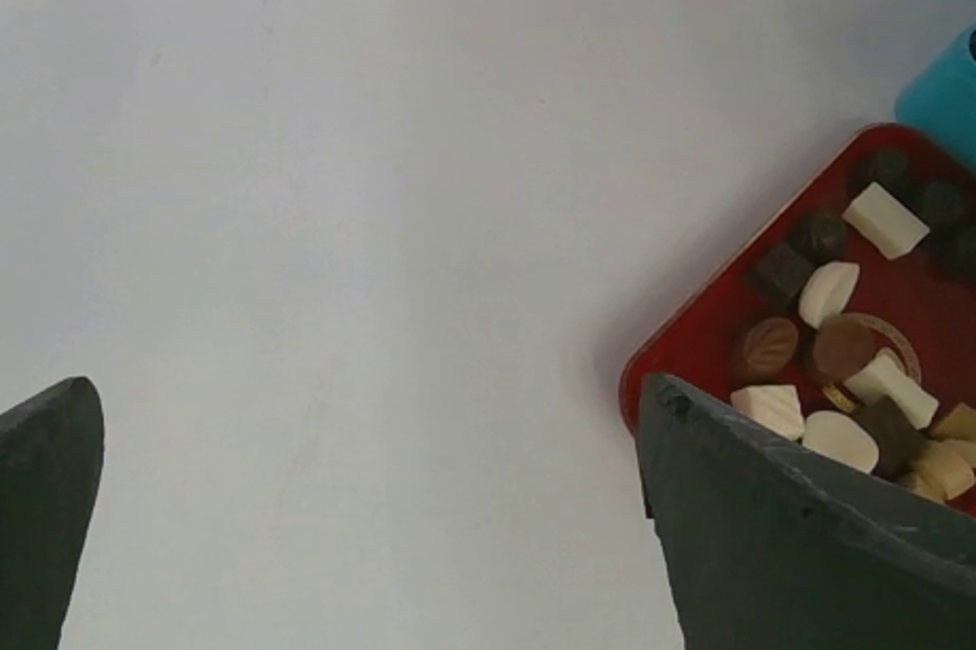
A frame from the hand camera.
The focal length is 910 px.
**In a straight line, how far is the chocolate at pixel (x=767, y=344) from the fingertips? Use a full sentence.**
The distance separating the chocolate at pixel (x=767, y=344) from the fingertips is 33.3 cm.

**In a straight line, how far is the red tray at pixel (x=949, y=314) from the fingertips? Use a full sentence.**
The distance separating the red tray at pixel (x=949, y=314) from the fingertips is 42.1 cm.

